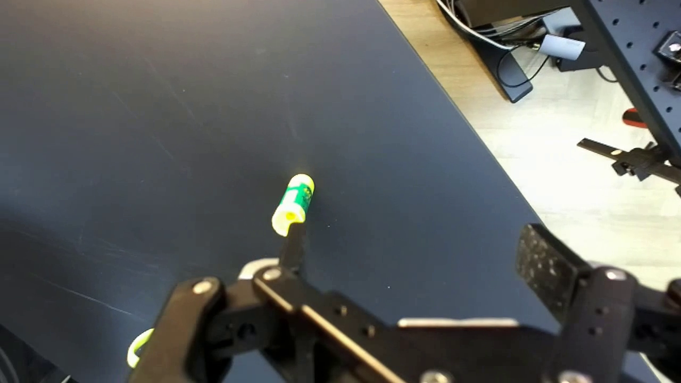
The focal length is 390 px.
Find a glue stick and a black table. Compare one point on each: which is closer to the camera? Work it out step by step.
Glue stick: at (294, 205), depth ~ 38.9 cm
Black table: at (346, 117), depth ~ 45.6 cm
Comparison: 38.9 < 45.6
Answer: glue stick
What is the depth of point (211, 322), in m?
0.10
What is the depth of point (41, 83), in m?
0.45
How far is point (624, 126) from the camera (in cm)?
121.4
